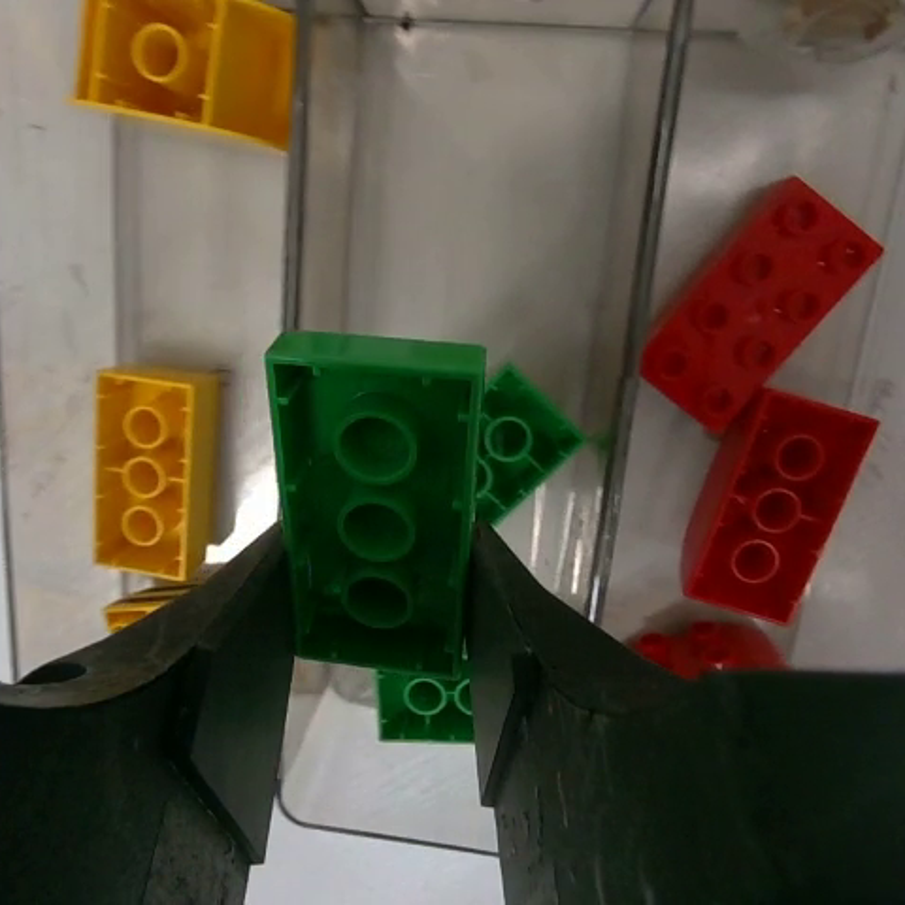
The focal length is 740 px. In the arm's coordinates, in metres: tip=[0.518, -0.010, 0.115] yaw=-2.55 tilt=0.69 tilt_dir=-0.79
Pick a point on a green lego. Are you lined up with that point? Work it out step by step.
Green lego: pixel (421, 707)
Spot straight below the gripper: (381, 542)
Gap right in the picture ≈ -0.001 m
Gap up in the picture ≈ -0.077 m
Picture right, in the arm's axes = (cos(yaw), sin(yaw)) = (cos(-2.55), sin(-2.55)) = (-0.830, -0.558)
Picture up, in the arm's axes = (-sin(yaw), cos(yaw)) = (0.558, -0.830)
Move = gap right * picture right + gap up * picture up = -0.001 * (-0.830, -0.558) + (-0.077) * (0.558, -0.830) = (-0.042, 0.064) m
New position = tip + move = (0.518, -0.010) + (-0.042, 0.064) = (0.476, 0.054) m
Length of the move = sqrt((-0.042)^2 + 0.064^2) = 0.077 m
Lined up (within 0.02 m)? 0.077 >= 0.02, so no
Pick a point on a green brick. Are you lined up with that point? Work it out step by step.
Green brick: pixel (376, 415)
Spot straight below the gripper: (381, 542)
Gap right in the picture ≈ 0.005 m
Gap up in the picture ≈ 0.030 m
Picture right, in the arm's axes = (cos(yaw), sin(yaw)) = (cos(-2.55), sin(-2.55)) = (-0.830, -0.558)
Picture up, in the arm's axes = (-sin(yaw), cos(yaw)) = (0.558, -0.830)
Move = gap right * picture right + gap up * picture up = 0.005 * (-0.830, -0.558) + 0.030 * (0.558, -0.830) = (0.013, -0.028) m
New position = tip + move = (0.518, -0.010) + (0.013, -0.028) = (0.531, -0.038) m
Length of the move = sqrt(0.013^2 + (-0.028)^2) = 0.031 m
Lined up (within 0.02 m)? 0.031 >= 0.02, so no
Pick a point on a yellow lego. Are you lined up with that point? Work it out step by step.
Yellow lego: pixel (157, 415)
Spot straight below the gripper: (381, 542)
Gap right in the picture ≈ -0.083 m
Gap up in the picture ≈ 0.013 m
Picture right, in the arm's axes = (cos(yaw), sin(yaw)) = (cos(-2.55), sin(-2.55)) = (-0.830, -0.558)
Picture up, in the arm's axes = (-sin(yaw), cos(yaw)) = (0.558, -0.830)
Move = gap right * picture right + gap up * picture up = -0.083 * (-0.830, -0.558) + 0.013 * (0.558, -0.830) = (0.076, 0.036) m
New position = tip + move = (0.518, -0.010) + (0.076, 0.036) = (0.594, 0.026) m
Length of the move = sqrt(0.076^2 + 0.036^2) = 0.084 m
Lined up (within 0.02 m)? 0.084 >= 0.02, so no
